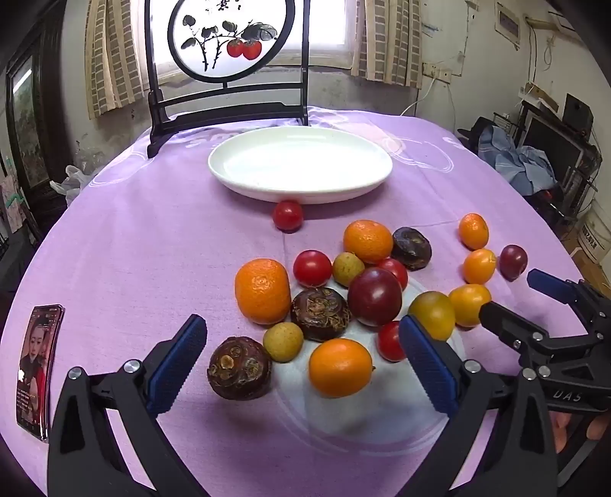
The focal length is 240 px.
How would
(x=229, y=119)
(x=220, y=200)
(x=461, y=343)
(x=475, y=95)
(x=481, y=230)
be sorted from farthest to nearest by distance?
(x=475, y=95), (x=229, y=119), (x=220, y=200), (x=481, y=230), (x=461, y=343)

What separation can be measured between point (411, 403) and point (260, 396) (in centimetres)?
10.2

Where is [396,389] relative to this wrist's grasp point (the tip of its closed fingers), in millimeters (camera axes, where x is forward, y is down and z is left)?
(1, 59, -65)

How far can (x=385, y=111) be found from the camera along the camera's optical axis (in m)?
1.00

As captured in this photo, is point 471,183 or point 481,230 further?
point 471,183

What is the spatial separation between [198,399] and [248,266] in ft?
0.33

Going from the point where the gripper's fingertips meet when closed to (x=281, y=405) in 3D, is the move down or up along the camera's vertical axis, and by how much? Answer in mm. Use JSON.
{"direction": "down", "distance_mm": 63}

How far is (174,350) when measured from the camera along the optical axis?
0.247ft

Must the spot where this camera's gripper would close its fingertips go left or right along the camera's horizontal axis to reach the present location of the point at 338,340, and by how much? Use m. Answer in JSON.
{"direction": "right", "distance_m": 0.022}

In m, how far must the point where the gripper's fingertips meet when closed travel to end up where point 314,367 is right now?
0.03

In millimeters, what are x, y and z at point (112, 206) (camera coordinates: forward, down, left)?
(267, -69, 288)

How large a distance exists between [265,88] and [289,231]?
1.226 ft

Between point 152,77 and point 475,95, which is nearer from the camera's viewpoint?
point 152,77

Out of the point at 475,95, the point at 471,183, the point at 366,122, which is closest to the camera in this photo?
the point at 471,183

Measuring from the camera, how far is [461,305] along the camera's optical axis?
0.502 ft

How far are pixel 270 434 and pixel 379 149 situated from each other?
37.5cm

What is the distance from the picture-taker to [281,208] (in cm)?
22.6

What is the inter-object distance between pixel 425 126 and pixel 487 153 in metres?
0.62

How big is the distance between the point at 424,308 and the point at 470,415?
4.42 inches

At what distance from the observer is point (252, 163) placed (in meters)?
0.34

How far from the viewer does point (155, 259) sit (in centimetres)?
20.6

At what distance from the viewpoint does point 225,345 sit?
0.14 meters

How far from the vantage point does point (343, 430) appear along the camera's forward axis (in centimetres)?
11.4

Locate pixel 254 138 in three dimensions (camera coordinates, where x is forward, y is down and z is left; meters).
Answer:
(0.369, -0.196, 0.081)

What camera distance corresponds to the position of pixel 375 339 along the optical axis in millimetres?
159

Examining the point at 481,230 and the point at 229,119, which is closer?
the point at 481,230

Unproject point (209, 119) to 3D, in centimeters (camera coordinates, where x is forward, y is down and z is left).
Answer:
(44.2, -30.1, 20.9)
